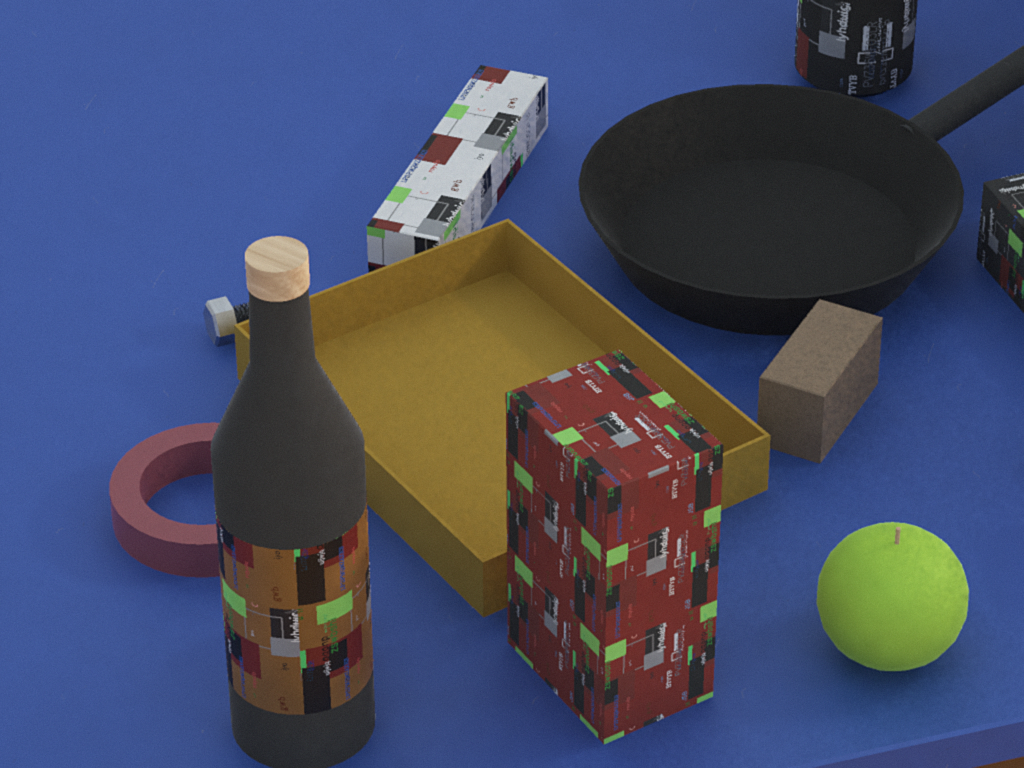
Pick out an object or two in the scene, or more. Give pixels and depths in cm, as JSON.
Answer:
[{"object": "pan", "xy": [780, 198], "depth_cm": 216.4}, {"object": "box", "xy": [612, 543], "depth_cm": 168.4}]

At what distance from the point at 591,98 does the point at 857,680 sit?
1.957 ft

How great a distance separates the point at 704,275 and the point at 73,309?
39.1cm

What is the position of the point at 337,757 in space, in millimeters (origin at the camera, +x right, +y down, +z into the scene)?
(-91, 194, 1752)

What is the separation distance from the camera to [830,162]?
2.190 metres

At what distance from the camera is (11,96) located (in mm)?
2274

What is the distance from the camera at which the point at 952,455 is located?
1958mm

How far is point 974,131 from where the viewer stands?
2.233 meters

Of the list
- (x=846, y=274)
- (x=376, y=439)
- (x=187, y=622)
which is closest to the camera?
(x=187, y=622)

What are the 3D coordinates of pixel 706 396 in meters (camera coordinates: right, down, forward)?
(0.113, 0.007, 1.950)

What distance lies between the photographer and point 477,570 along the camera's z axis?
6.008ft

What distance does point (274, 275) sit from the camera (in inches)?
62.51

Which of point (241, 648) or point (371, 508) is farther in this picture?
point (371, 508)

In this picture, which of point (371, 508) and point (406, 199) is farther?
point (406, 199)

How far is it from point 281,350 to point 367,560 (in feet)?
0.475

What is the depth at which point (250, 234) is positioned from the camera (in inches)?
84.32

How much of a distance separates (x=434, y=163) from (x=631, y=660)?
0.497m

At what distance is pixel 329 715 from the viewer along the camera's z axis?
1731mm
